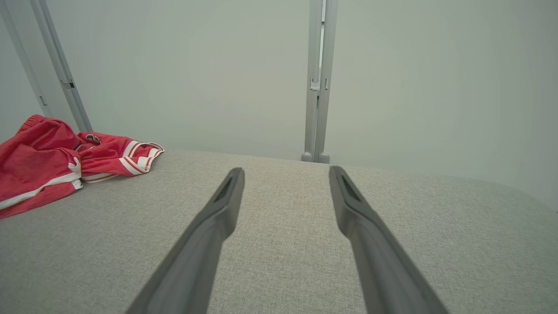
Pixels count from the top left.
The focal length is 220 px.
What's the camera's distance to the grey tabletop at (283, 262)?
The depth is 9.0 in.
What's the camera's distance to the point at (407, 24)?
The depth is 22.0 in.
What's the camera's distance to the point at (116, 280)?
The depth is 8.2 in.
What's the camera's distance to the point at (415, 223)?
The depth is 11.0 in.
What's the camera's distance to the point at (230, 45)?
The depth is 25.8 in.
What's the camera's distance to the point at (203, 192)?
The depth is 13.3 in.
